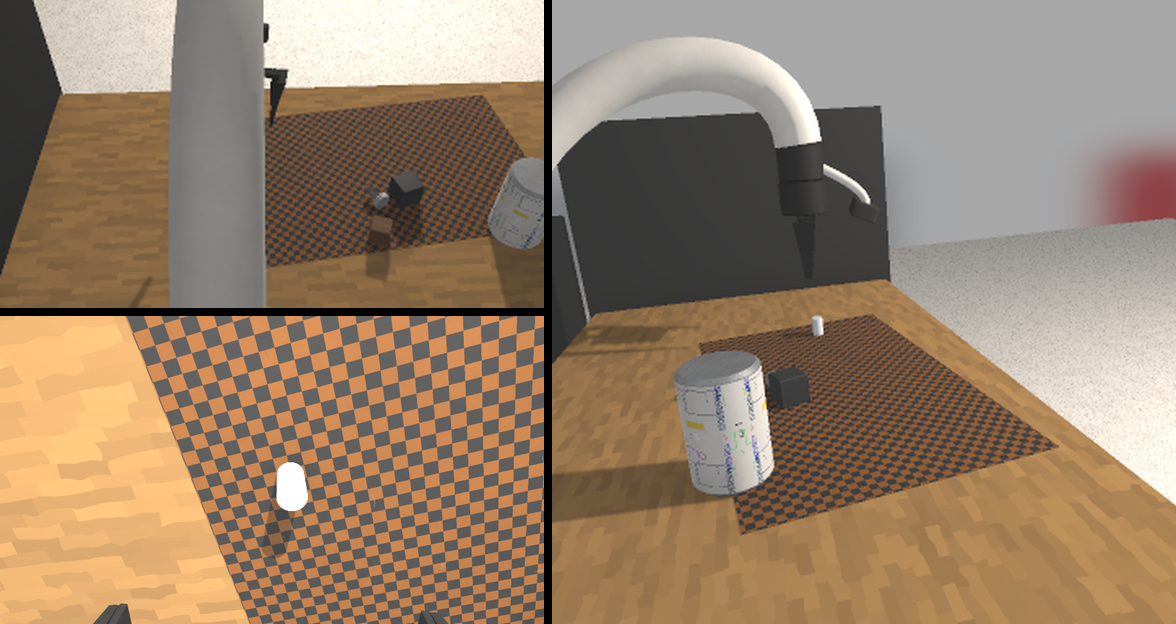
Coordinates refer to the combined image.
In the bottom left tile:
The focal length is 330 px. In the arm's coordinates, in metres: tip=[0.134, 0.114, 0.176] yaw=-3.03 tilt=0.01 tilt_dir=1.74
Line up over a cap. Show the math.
Cap: at (291, 486)
Where the gripper would land: (275, 481)
Gap right in the picture ≈ 0.008 m
Gap up in the picture ≈ 0.010 m
Picture right, in the arm's axes = (cos(yaw), sin(yaw)) = (cos(-3.03), sin(-3.03)) = (-0.994, -0.111)
Picture up, in the arm's axes = (-sin(yaw), cos(yaw)) = (0.111, -0.994)
Move = gap right * picture right + gap up * picture up = 0.008 * (-0.994, -0.111) + 0.010 * (0.111, -0.994) = (-0.007, -0.011) m
New position = tip + move = (0.134, 0.114) + (-0.007, -0.011) = (0.127, 0.103) m
Length of the move = sqrt((-0.007)^2 + (-0.011)^2) = 0.013 m
Already lined up (within 0.02 m)? 0.013 < 0.02, so yes
